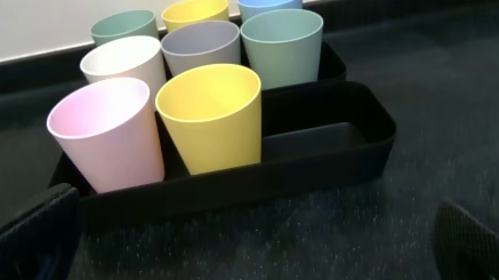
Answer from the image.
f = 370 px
In standard image coordinates, is the x value of the pink cup seen at (117, 152) less than half the image width?
Yes.

If this photo were rotated 90 degrees clockwise, would the yellow cup seen at (208, 98) be below or above the pink cup seen at (117, 152)?
Below.

